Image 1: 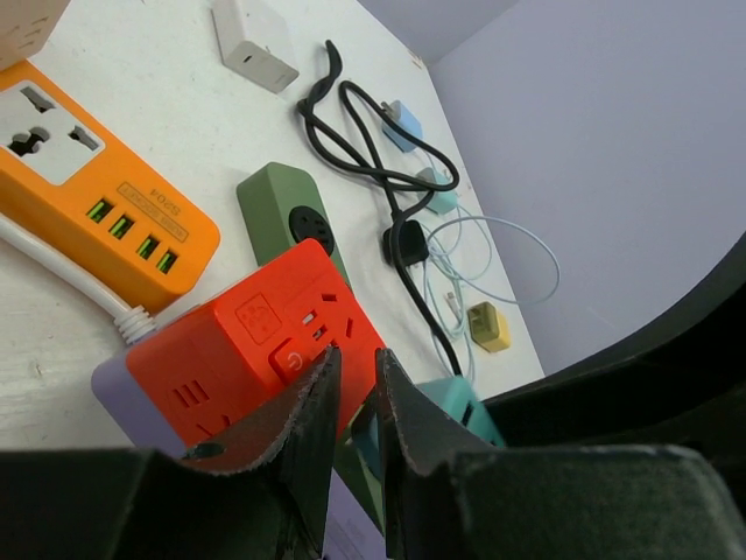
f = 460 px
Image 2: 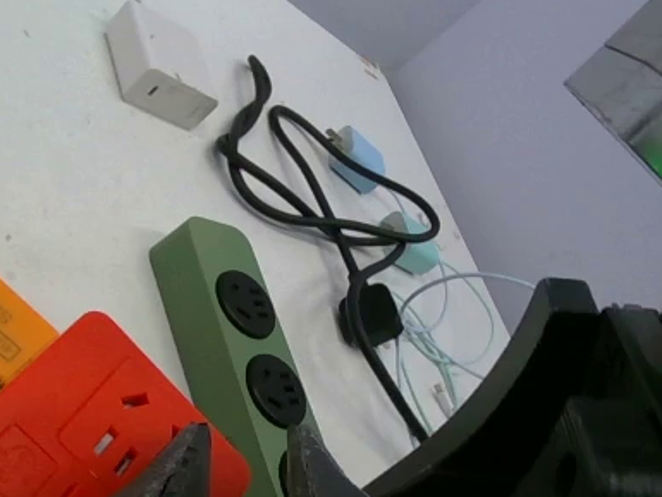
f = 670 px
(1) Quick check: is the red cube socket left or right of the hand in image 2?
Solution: left
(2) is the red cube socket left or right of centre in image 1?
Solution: left
